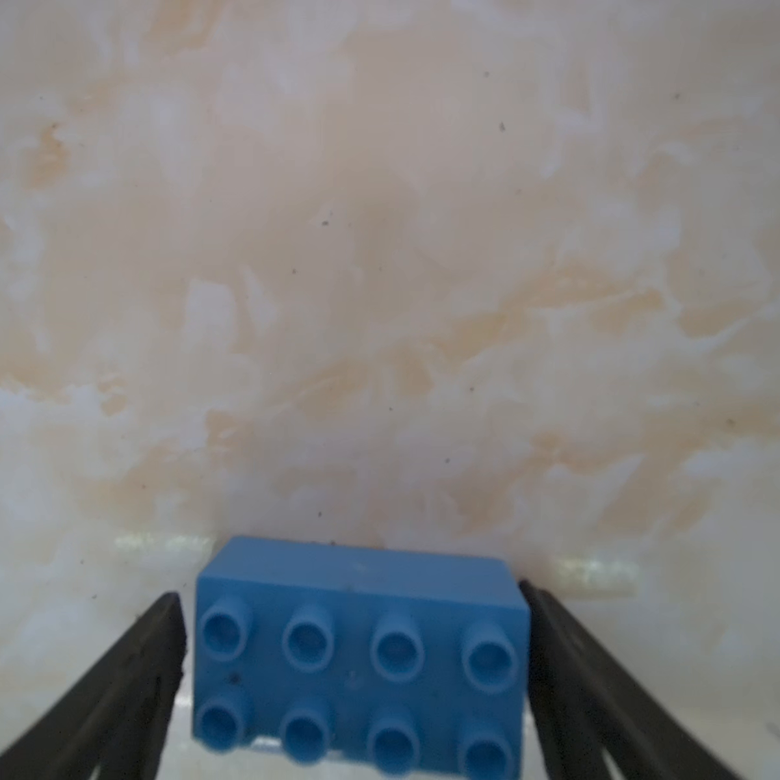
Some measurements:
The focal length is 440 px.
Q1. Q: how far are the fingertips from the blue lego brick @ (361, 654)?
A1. 0.019 m

